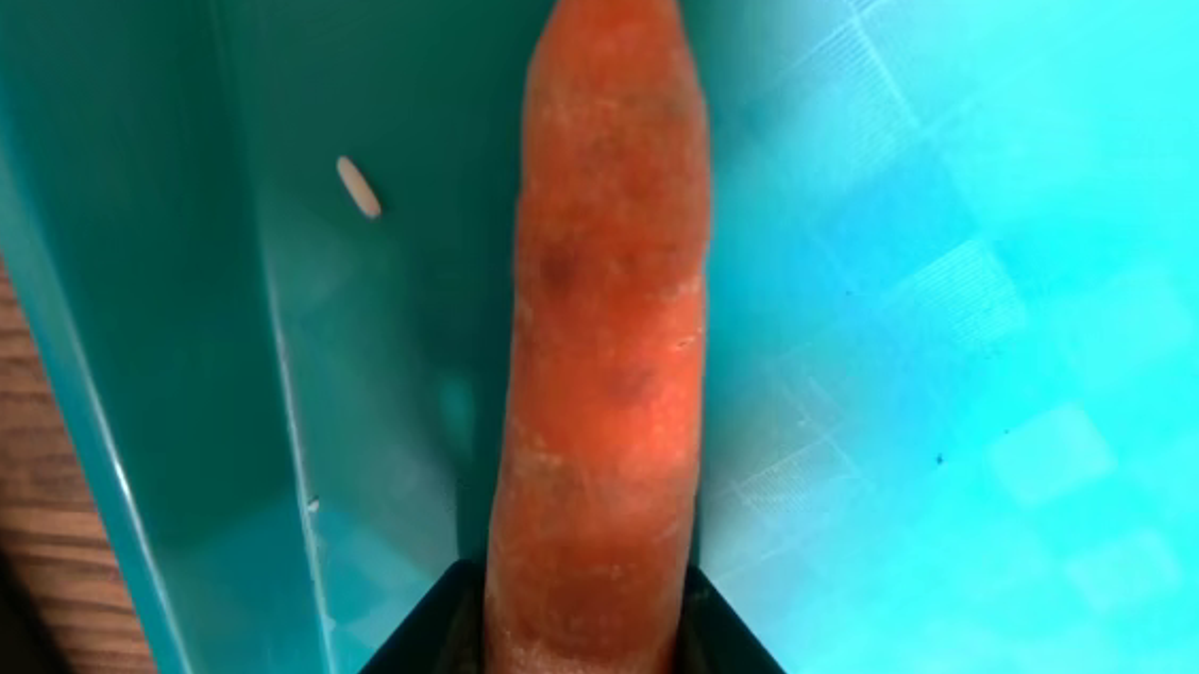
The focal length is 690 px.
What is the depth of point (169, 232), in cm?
6.9
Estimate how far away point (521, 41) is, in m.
0.066
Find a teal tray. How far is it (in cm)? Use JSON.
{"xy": [978, 492], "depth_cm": 9.0}
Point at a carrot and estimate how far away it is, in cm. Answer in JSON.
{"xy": [589, 532], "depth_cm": 7.0}
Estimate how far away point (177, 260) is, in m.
0.070
